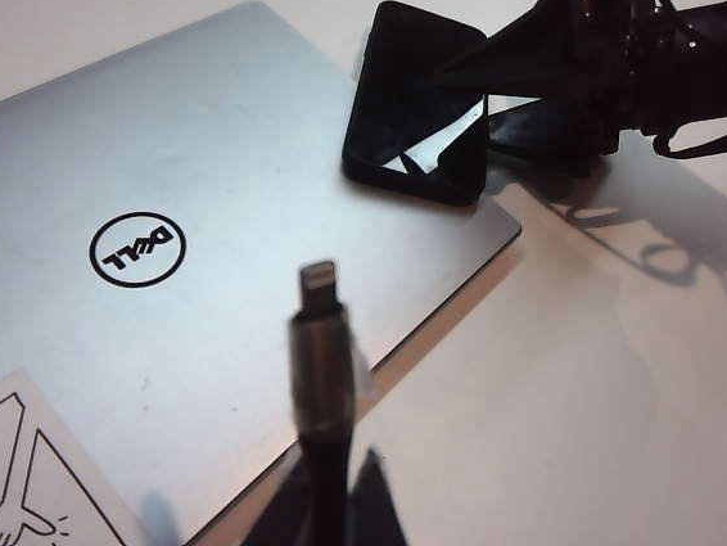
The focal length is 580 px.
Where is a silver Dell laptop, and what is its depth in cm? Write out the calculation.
Pixel: (158, 186)
Opposite edges: (30, 375), (348, 78)
Apparent size = √((348 − 30)² + (375 − 78)²) = 435 px
Physical size ≈ 22.7 cm
Depth = focal length × physical size ÷ apparent size = 580 × 22.7 ÷ 435 = 30.3 cm
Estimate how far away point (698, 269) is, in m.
0.35
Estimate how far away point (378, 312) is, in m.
0.28
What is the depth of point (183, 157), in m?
0.30
